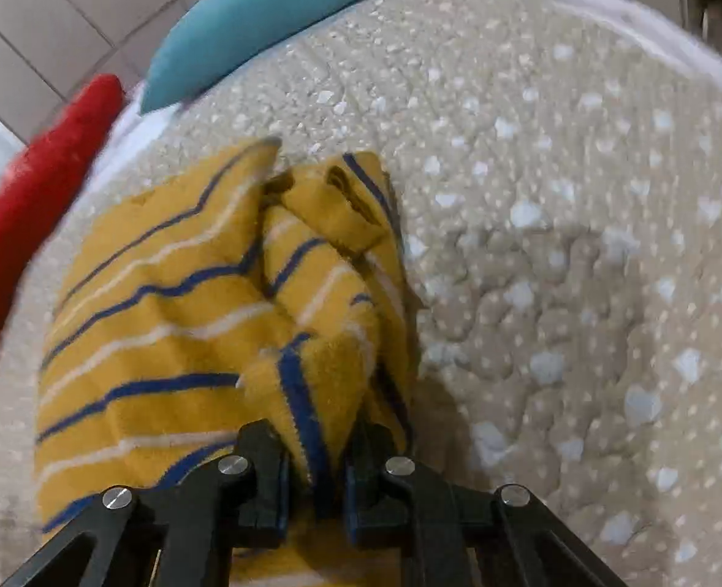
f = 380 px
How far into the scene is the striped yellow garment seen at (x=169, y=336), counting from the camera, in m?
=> Roughly 0.120 m from the viewpoint.
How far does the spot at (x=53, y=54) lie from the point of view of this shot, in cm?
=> I'd say 119.4 cm.
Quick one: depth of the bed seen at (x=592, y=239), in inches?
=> Estimated at 5.4 in.
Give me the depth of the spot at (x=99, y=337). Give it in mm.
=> Approximately 134 mm.
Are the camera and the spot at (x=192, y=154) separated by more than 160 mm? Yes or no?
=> yes
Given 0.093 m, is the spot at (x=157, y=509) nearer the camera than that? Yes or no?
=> yes
